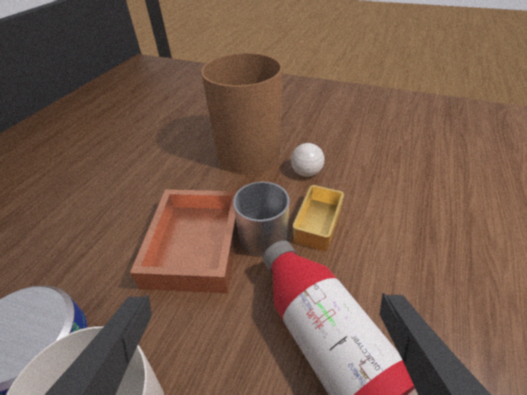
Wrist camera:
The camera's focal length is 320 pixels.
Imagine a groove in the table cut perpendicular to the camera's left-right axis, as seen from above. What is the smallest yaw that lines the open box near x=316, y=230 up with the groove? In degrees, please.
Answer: 24 deg
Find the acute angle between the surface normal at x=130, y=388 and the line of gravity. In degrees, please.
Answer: 0 deg
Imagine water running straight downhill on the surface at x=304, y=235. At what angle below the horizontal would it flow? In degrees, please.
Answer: 89 deg
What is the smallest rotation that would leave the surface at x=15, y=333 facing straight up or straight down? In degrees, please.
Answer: 0 deg
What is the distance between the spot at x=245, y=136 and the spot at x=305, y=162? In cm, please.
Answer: 8 centimeters
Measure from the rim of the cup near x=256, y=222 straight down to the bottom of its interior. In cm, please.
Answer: 5 centimeters
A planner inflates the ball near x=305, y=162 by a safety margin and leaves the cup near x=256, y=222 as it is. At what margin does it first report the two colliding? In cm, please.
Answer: 8 centimeters
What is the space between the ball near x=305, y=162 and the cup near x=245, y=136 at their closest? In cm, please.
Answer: 2 centimeters
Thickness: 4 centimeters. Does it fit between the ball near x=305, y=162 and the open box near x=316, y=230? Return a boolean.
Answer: false
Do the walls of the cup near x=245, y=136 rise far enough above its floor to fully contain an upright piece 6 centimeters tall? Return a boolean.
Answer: true
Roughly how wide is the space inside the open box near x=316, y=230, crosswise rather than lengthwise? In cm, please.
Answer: 3 centimeters
